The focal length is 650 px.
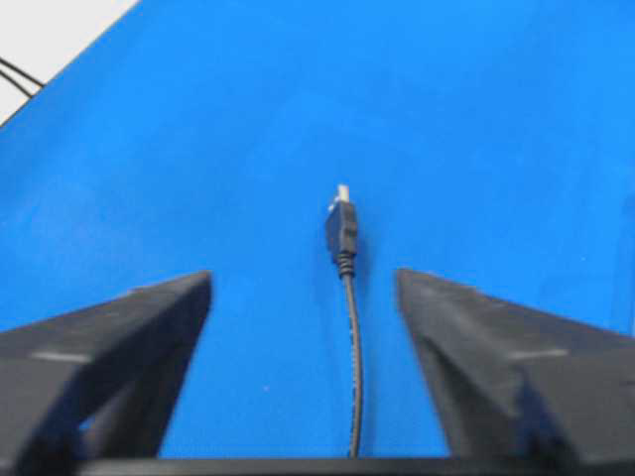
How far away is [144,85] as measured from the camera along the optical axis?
326 mm

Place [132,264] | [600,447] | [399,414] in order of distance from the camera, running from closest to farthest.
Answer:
[600,447] < [399,414] < [132,264]

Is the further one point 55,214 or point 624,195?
point 624,195

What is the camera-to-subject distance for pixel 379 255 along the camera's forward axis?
27.9 centimetres

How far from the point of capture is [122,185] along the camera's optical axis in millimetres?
285

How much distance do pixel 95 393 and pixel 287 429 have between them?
0.458 ft

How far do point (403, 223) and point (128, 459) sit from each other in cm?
19.6

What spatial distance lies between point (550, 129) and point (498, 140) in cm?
3.3

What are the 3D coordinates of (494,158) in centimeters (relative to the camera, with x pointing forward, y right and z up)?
(32.5, 9.1, 4.5)

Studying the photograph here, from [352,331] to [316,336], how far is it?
1.9 cm

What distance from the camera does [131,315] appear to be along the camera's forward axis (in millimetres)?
115

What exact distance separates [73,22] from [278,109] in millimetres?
129

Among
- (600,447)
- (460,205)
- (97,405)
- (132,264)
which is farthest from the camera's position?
(460,205)

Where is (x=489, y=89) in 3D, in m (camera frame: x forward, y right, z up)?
(0.359, 0.098, 0.088)

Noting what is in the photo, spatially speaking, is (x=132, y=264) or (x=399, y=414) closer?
(x=399, y=414)

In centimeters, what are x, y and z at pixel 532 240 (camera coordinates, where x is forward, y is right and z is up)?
(29.5, 10.0, 0.3)

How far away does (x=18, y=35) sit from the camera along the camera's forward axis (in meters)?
0.343

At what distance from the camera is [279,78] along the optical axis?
342mm

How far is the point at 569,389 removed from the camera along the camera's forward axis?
84 millimetres

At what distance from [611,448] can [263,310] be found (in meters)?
0.187

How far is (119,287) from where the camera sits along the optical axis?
0.254 m

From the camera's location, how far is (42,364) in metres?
0.094

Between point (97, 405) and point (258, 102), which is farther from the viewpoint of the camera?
point (258, 102)
